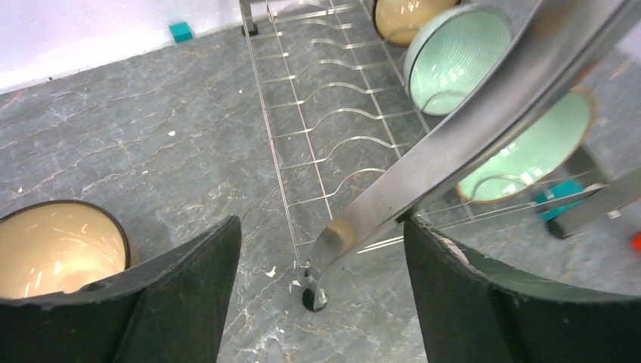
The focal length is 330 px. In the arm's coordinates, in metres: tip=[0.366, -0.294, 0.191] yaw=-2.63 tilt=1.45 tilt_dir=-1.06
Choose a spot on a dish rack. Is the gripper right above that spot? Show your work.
Dish rack: pixel (446, 144)
Spot straight below the gripper: (314, 303)
Offset right in the image: about 0.040 m
Offset up in the image: about 0.003 m
Image right, in the arm's axes = (cos(yaw), sin(yaw)) = (cos(-2.63), sin(-2.63)) = (-0.872, -0.490)
Image up, in the arm's axes = (-sin(yaw), cos(yaw)) = (0.490, -0.872)
Move = offset right * image right + offset up * image up = 0.040 * (-0.872, -0.490) + 0.003 * (0.490, -0.872) = (-0.033, -0.022) m
Goal = tip + move = (0.366, -0.294) + (-0.033, -0.022) = (0.333, -0.316) m
Distance to move = sqrt((-0.033)^2 + (-0.022)^2) = 0.040 m
Lined up (within 0.02 m)? 0.040 >= 0.02, so no
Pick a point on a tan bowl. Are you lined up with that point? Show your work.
Tan bowl: pixel (53, 249)
Spot straight below the gripper: (314, 303)
Offset right in the image: about -0.224 m
Offset up in the image: about 0.035 m
Image right, in the arm's axes = (cos(yaw), sin(yaw)) = (cos(-2.63), sin(-2.63)) = (-0.872, -0.490)
Image up, in the arm's axes = (-sin(yaw), cos(yaw)) = (0.490, -0.872)
Move = offset right * image right + offset up * image up = -0.224 * (-0.872, -0.490) + 0.035 * (0.490, -0.872) = (0.212, 0.079) m
Goal = tip + move = (0.366, -0.294) + (0.212, 0.079) = (0.578, -0.215) m
Distance to move = sqrt(0.212^2 + 0.079^2) = 0.226 m
Lined up (within 0.02 m)? 0.226 >= 0.02, so no
